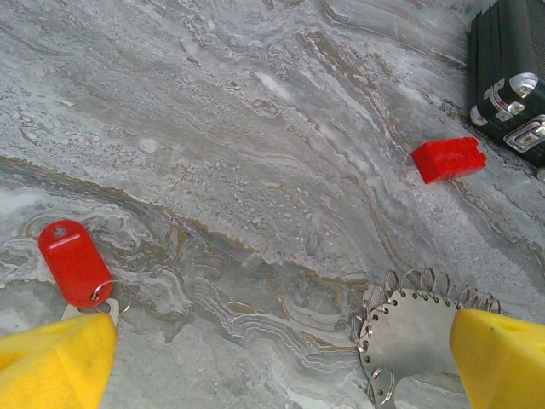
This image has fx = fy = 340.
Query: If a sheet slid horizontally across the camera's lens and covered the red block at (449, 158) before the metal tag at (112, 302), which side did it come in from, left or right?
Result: Right.
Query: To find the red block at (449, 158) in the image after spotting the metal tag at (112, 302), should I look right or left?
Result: Right.
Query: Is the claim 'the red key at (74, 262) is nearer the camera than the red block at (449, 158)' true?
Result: Yes.
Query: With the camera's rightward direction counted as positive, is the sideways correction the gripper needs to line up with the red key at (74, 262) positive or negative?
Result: Negative.
